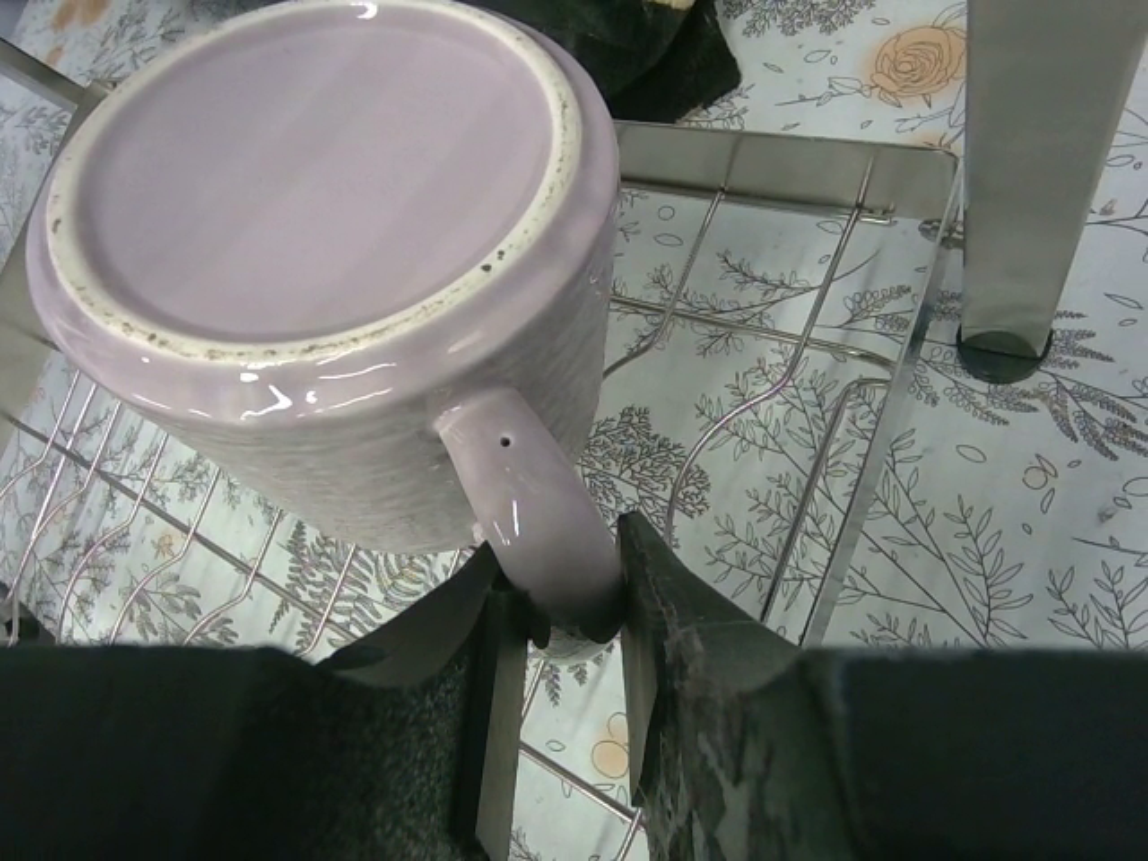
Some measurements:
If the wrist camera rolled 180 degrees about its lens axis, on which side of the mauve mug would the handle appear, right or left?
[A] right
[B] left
B
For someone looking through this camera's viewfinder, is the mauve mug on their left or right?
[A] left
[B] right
A
